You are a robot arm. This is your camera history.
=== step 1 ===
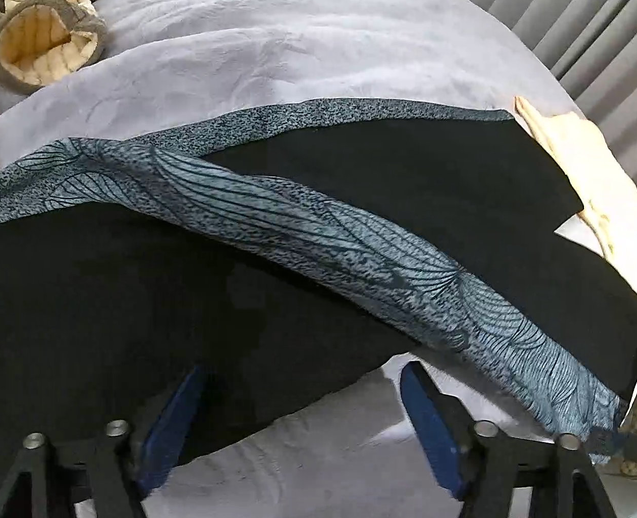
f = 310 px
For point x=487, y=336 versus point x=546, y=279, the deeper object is point x=546, y=279.
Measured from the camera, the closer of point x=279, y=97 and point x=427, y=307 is point x=427, y=307.
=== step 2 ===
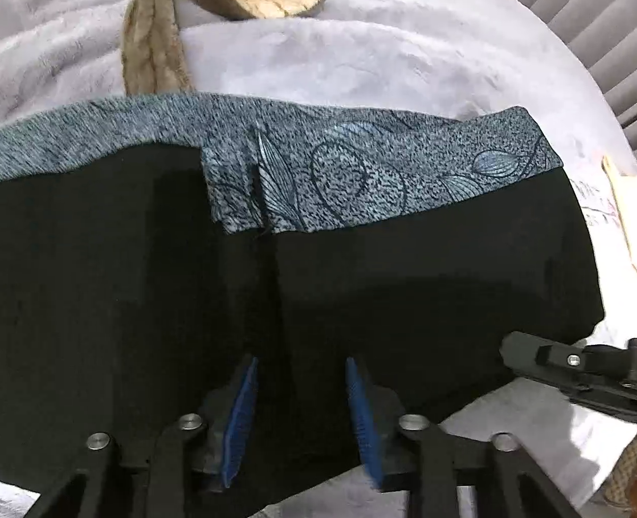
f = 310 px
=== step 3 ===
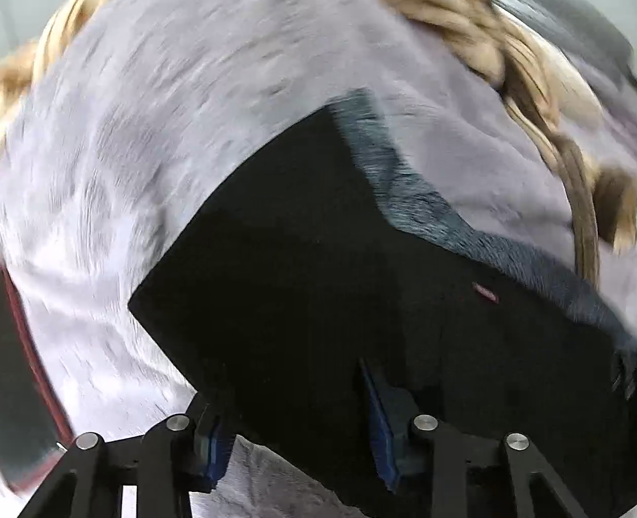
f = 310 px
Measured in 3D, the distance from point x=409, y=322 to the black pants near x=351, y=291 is 3.1 centimeters.
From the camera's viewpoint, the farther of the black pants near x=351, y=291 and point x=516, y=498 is the black pants near x=351, y=291.
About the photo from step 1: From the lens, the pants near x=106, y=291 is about 11.3 centimeters away.
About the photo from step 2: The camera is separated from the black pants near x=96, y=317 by 8.3 centimeters.
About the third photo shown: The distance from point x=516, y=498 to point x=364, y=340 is 9.1 centimeters.
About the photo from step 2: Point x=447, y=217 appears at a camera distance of 13.2 centimeters.
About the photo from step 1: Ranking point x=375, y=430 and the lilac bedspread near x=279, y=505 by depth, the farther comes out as point x=375, y=430.
